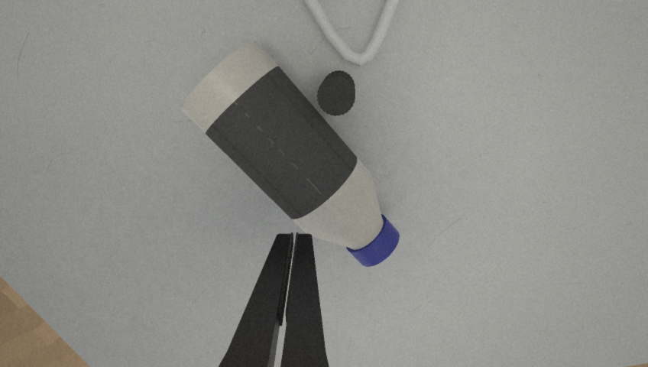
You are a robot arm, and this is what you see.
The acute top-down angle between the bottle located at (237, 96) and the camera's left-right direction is 49 deg.
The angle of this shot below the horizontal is 65 deg.
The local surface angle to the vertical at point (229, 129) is 78 deg.
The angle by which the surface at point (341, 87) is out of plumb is 90 deg.
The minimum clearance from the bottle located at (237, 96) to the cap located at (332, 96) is 0.4 centimeters.
